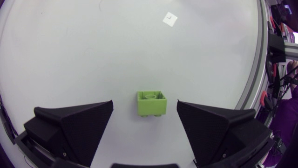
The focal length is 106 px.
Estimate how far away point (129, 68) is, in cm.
13.3
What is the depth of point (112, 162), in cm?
16.1
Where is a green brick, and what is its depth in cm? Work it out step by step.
Pixel: (151, 103)
Endpoints: (137, 103), (166, 103)
Size in pixels = 166 − 137 = 29 px
Real size ≈ 3.1 cm
Distance from the camera = focal length × real size ÷ size in pixels = 106 × 3.1 ÷ 29 = 11.3 cm
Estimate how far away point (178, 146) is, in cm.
16.2
